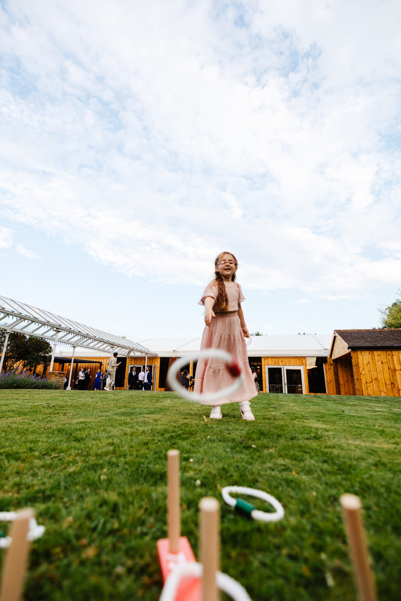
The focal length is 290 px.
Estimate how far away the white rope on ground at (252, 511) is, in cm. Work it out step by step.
Edge pixels: (224, 487), (281, 518)
Actual span ≈ 33.9 cm
Apparent span = sqrt((281 - 224)^2 + (518 - 487)^2) = 65 px
Distance from the camera = focal length * actual span / apparent span = 290 * 33.9 / 65 = 151.2 cm
